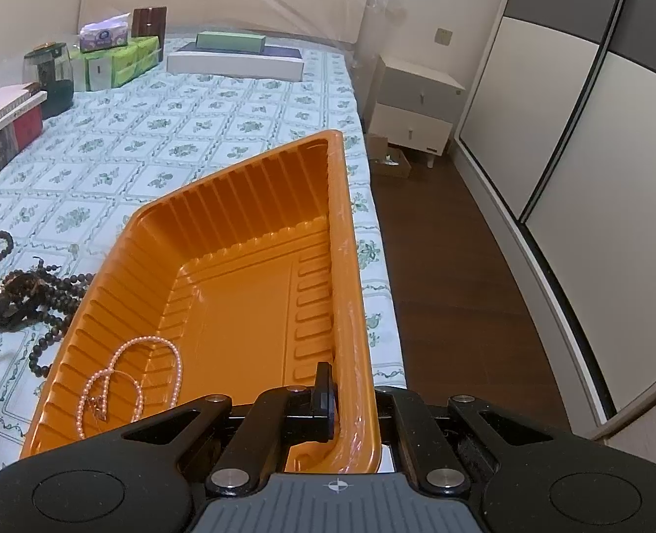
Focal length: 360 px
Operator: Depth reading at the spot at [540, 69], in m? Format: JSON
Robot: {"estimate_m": 1.170}
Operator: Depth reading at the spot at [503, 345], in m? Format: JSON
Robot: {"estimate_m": 1.025}
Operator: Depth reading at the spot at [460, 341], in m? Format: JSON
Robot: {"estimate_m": 1.012}
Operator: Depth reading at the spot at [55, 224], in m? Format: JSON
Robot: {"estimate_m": 0.341}
